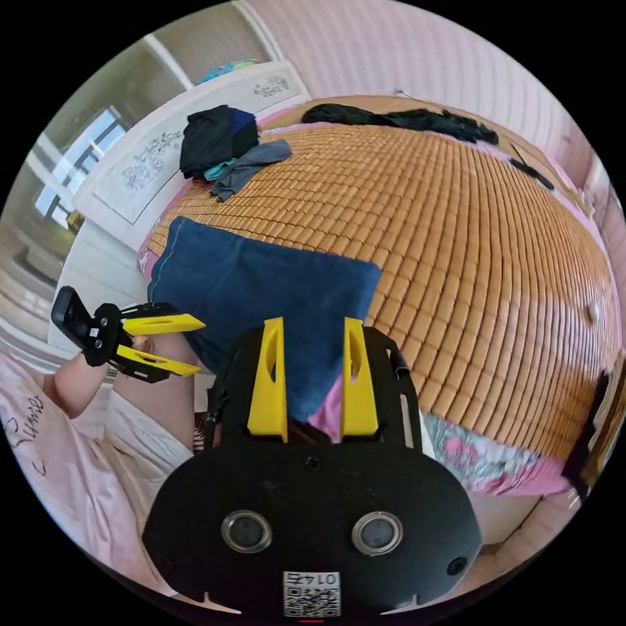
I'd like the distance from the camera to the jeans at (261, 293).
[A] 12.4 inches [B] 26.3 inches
A
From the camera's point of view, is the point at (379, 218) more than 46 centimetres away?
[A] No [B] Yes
A
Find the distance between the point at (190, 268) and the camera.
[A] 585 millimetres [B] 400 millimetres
B
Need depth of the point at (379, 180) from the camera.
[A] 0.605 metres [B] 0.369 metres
B
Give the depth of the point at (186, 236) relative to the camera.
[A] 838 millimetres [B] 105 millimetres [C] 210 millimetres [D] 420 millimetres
D
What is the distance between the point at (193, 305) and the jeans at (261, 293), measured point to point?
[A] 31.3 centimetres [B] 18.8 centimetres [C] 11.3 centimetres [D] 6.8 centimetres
B
